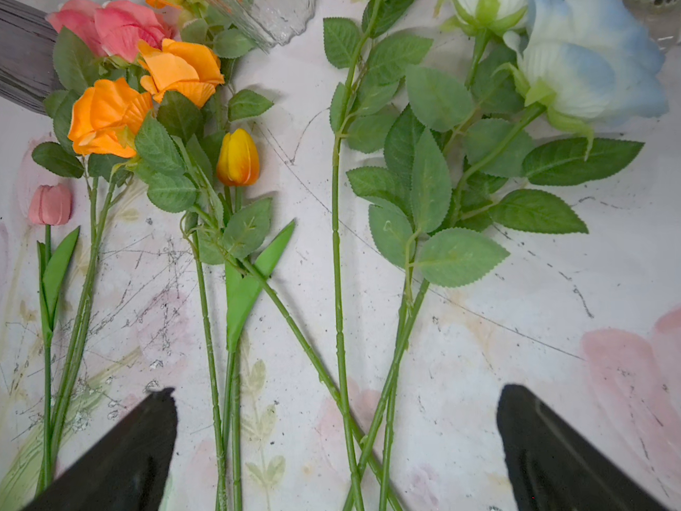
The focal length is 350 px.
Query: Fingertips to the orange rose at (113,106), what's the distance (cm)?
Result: 28.6
